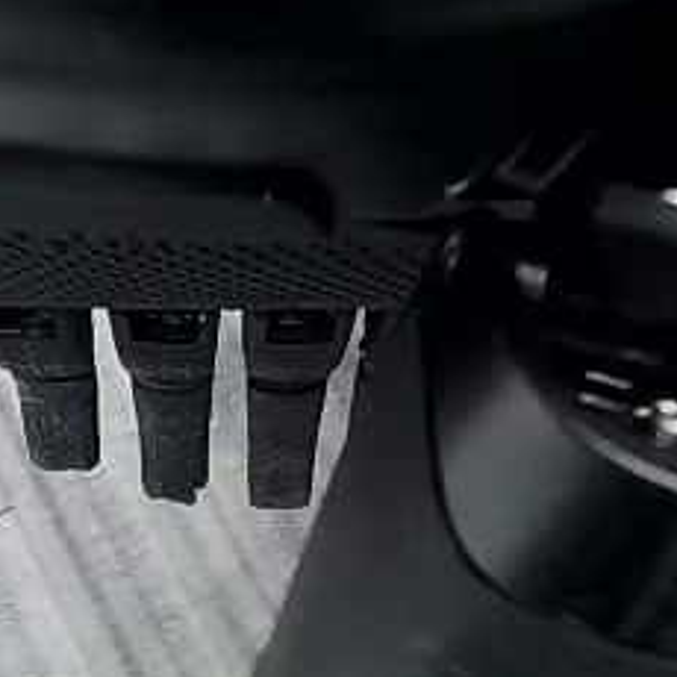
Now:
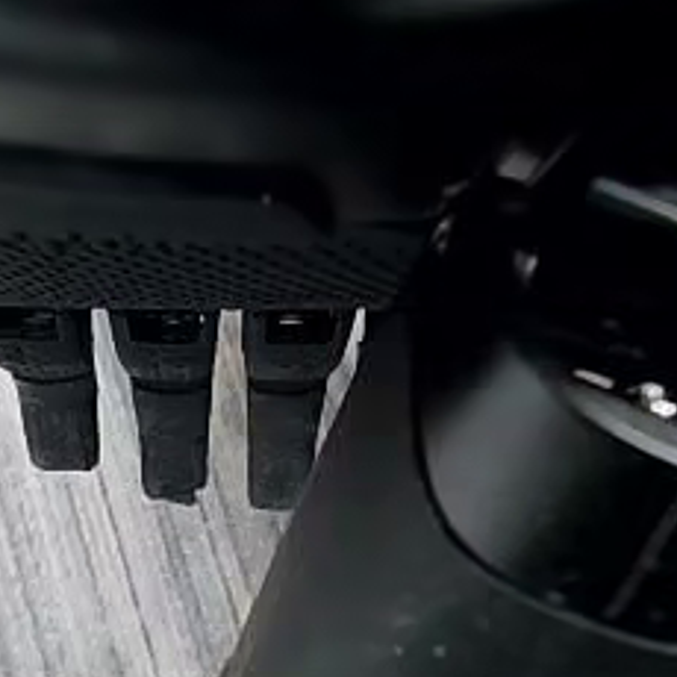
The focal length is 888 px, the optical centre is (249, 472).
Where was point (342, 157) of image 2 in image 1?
on the gripper
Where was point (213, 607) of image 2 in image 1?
hidden
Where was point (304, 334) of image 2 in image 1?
on the gripper
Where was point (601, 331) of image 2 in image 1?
on the gripper
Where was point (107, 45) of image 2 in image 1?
on the gripper
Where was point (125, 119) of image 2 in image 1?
on the gripper
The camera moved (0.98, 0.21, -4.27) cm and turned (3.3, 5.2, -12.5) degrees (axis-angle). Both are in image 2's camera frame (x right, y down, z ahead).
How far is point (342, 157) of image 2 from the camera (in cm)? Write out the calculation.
Match in image 1: it moves with the camera, so can't triangulate
Depth by eye ≈ 5.6 cm
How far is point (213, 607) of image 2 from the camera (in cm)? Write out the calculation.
Match in image 1: hidden, so can't triangulate
Depth by eye ≈ 58.7 cm
